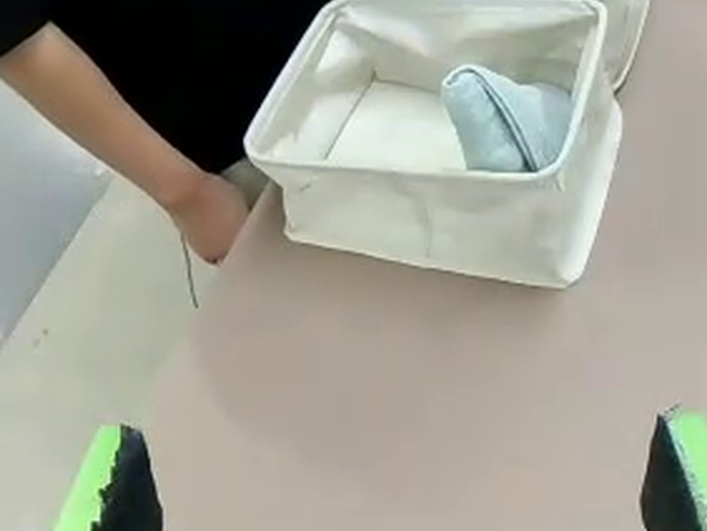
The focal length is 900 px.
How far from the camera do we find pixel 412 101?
2.950ft

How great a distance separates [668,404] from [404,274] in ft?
0.841

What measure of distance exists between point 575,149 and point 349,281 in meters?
0.239

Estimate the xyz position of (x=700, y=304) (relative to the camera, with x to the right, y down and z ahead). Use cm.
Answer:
(28.4, 3.3, 70.4)

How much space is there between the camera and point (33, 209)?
2396mm

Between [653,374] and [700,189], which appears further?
[700,189]

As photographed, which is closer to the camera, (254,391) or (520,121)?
(520,121)

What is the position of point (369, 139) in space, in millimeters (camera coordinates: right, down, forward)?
(16, -125, 885)

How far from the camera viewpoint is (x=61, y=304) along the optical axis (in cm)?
217.0

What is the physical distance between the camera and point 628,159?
0.808 meters

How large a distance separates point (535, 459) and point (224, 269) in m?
0.348

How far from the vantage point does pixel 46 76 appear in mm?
746

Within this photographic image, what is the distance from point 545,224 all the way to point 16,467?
1.609 m

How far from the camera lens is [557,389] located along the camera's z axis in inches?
27.40

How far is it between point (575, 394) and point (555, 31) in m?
0.322

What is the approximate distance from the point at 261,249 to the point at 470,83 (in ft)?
0.942

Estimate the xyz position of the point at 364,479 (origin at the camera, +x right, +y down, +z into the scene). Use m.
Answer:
(0.008, 0.167, 0.693)

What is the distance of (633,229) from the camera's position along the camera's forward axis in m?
0.762

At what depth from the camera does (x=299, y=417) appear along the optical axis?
0.738m

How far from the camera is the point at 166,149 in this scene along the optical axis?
2.777ft
